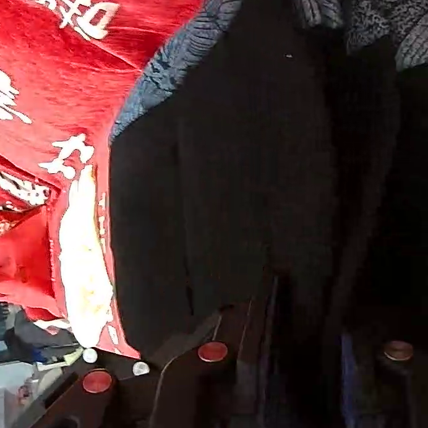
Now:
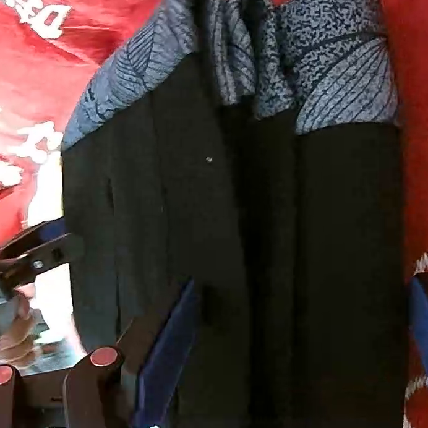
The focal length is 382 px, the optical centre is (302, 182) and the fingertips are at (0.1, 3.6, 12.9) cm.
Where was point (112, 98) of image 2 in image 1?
[186, 55]
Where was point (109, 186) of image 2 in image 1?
[175, 152]
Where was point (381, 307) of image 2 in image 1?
out of view
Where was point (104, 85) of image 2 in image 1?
[177, 44]
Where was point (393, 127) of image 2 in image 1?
out of view
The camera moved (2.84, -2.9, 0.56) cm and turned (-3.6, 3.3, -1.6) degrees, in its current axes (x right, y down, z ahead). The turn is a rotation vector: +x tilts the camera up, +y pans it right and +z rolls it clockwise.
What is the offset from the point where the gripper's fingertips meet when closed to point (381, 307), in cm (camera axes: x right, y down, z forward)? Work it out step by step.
Match in image 1: out of view, so can't triangulate
Depth by eye ≈ 11.0 cm
Right of the camera ≈ 2.4 cm
Down from the camera ≈ 3.8 cm
Offset = (right, down, depth) − fingertips = (2.4, 3.8, 11.0) − (0.1, 3.6, 12.9) = (2.3, 0.2, -1.9) cm
Would closing now pinch that exact spot? maybe
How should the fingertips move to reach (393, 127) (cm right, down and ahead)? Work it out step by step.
Match in image 1: out of view, so can't triangulate
Depth by eye ≈ 11.7 cm
Right of the camera = (x − centre x) × depth / focal length = (393 − 302) × 11.7 / 382 = 2.8 cm
Down from the camera = (y − centre y) × depth / focal length = (127 − 182) × 11.7 / 382 = -1.7 cm
Offset = (right, down, depth) − fingertips = (2.8, -1.7, 11.7) − (0.1, 3.6, 12.9) = (2.7, -5.3, -1.2) cm
Would closing now pinch that exact spot? no
